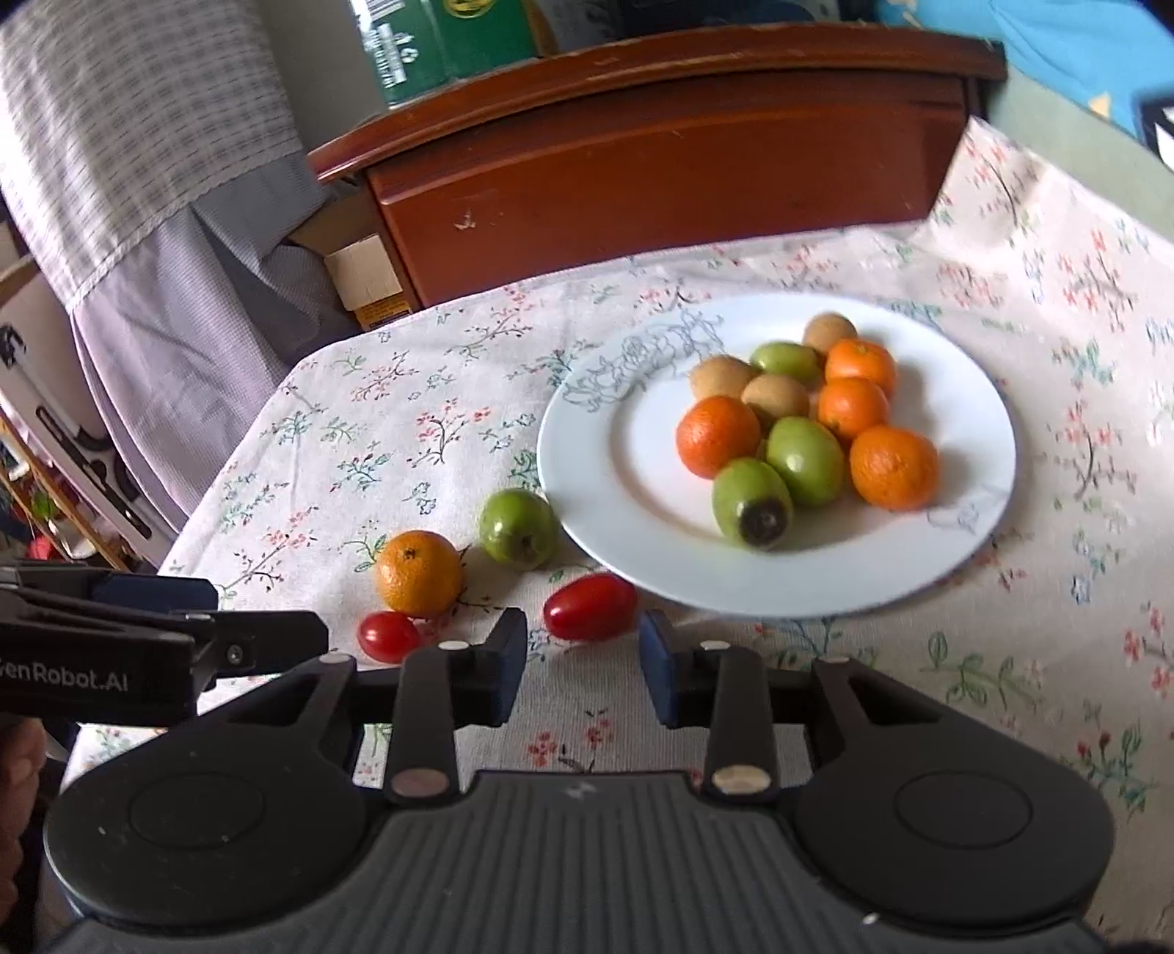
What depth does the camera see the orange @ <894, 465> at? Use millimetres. About 160 millimetres.
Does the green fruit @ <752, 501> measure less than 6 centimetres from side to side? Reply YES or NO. YES.
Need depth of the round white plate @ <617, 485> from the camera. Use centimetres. Its depth is about 21.5 centimetres.
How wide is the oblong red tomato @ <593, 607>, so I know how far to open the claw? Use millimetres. roughly 30 millimetres
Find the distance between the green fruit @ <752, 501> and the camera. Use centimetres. 16.4 centimetres or so.
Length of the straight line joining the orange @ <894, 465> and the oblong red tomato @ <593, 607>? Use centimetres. Roughly 11.1 centimetres in a straight line.
